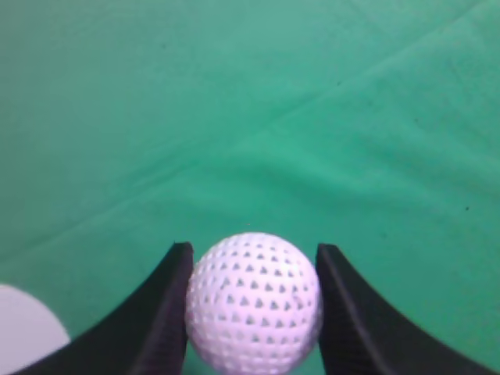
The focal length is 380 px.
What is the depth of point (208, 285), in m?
0.095
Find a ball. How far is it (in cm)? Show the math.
Location: (254, 300)
Opposite edges: (187, 303), (319, 303)
Apparent span = 319 - 187 = 132 px
Actual span: about 3.3 cm
Distance = focal length * actual span / apparent span = 380 * 3.3 / 132 = 9.5 cm
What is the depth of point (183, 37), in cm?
19.5
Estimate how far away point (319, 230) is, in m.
0.207
